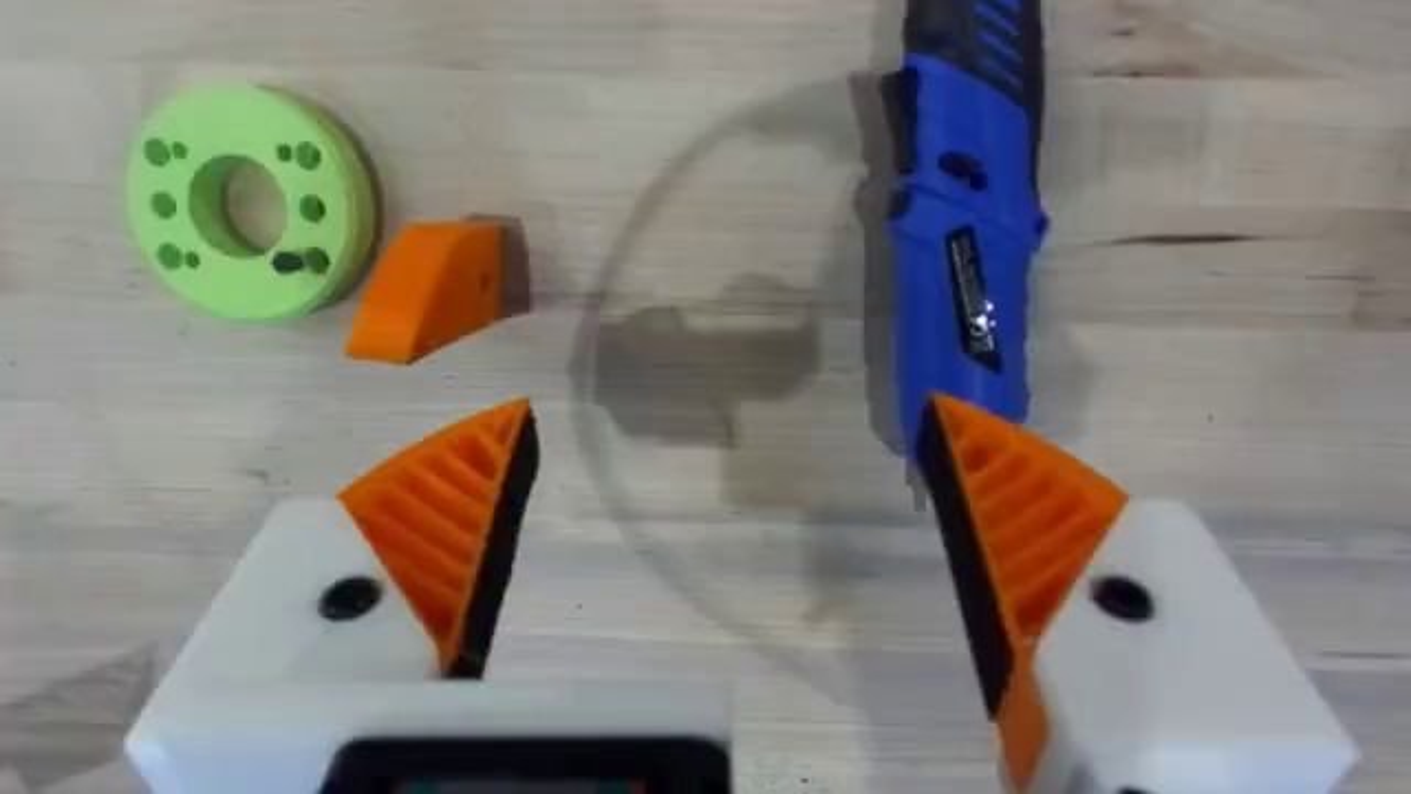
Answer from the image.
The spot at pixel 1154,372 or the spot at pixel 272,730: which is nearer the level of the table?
The spot at pixel 1154,372.
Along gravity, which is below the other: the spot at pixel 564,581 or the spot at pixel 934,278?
The spot at pixel 564,581.
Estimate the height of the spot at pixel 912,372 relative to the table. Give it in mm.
35 mm.
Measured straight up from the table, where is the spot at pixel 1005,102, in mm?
37 mm.
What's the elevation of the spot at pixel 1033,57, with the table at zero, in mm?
32 mm.
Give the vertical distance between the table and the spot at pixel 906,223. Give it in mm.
35 mm.
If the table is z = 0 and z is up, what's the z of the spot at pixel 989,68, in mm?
37 mm.
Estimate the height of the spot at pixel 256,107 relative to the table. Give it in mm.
20 mm.
